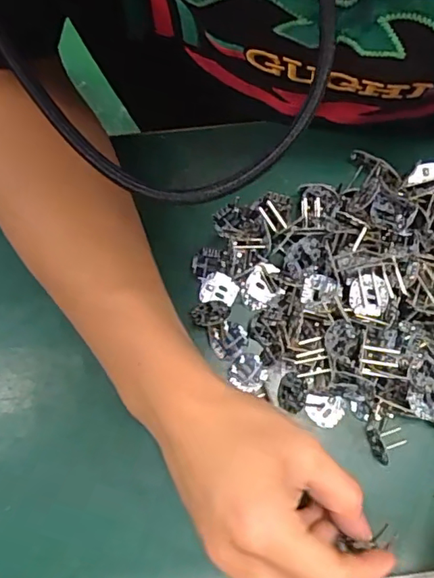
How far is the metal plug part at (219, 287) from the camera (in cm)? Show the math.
Opposite edges: (199, 289), (240, 289)
Actual span: about 2.6 cm
Span in pixels = 240 - 199 = 41 px
Focal length: about 540 px
Depth = focal length * actual span / span in pixels = 540 * 2.6 / 41 = 34.2 cm
